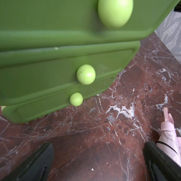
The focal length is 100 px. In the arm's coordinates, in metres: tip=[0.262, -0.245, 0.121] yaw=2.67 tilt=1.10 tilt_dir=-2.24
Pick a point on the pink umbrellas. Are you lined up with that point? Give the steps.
Pink umbrellas: pixel (168, 137)
Where the gripper would land if lowered vertically: (76, 155)
Error right in the picture ≈ 0.189 m
Error up in the picture ≈ 0.031 m
Picture right, in the arm's axes = (cos(yaw), sin(yaw)) = (cos(2.67), sin(2.67)) = (-0.891, 0.454)
Picture up, in the arm's axes = (-sin(yaw), cos(yaw)) = (-0.454, -0.891)
Move = error right × picture right + error up × picture up = 0.189 × (-0.891, 0.454) + 0.031 × (-0.454, -0.891) = (-0.182, 0.058) m
Goal = tip + move = (0.262, -0.245) + (-0.182, 0.058) = (0.080, -0.187) m
Length of the move = √((-0.182)² + 0.058²) = 0.191 m
Lined up (within 0.02 m)? 0.191 ≥ 0.02, so no
